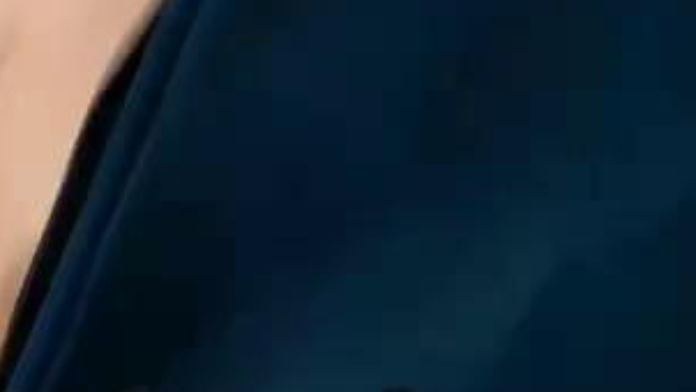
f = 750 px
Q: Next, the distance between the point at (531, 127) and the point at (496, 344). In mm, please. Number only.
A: 63
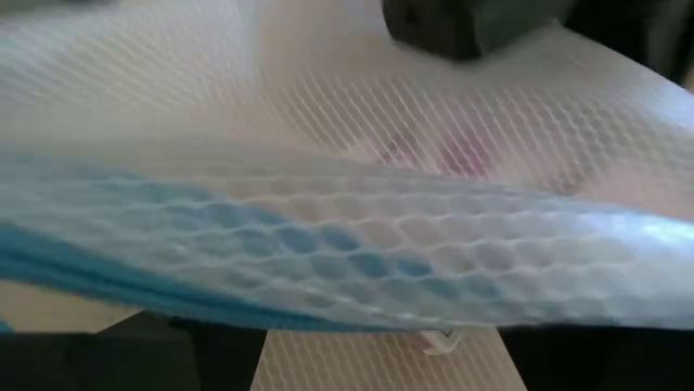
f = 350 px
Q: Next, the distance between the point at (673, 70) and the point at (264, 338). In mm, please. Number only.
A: 182
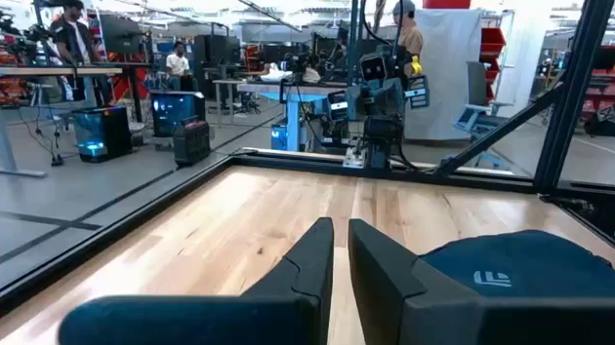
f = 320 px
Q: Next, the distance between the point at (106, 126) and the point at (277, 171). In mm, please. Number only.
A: 3520
